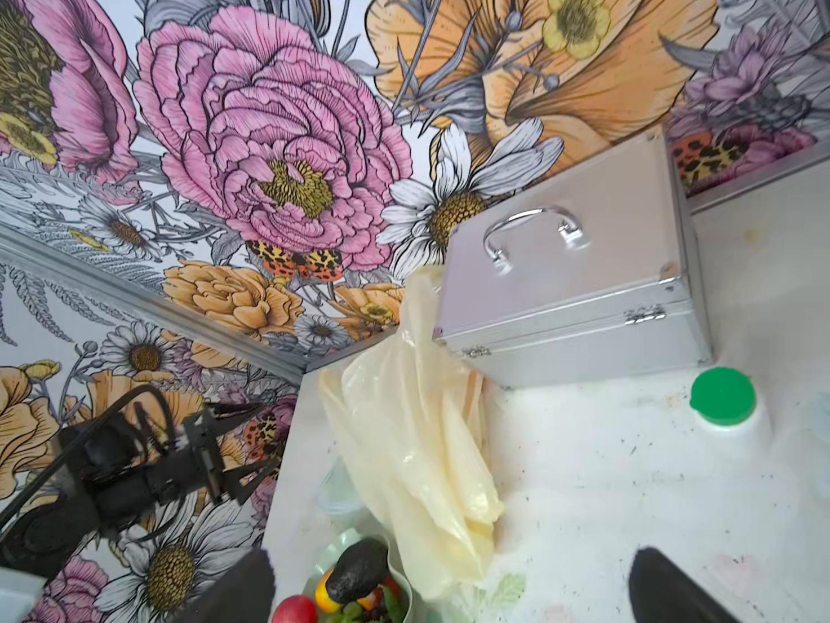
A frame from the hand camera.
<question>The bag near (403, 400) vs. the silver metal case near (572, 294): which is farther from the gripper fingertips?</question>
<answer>bag</answer>
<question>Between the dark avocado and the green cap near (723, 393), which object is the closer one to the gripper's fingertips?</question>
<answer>green cap</answer>
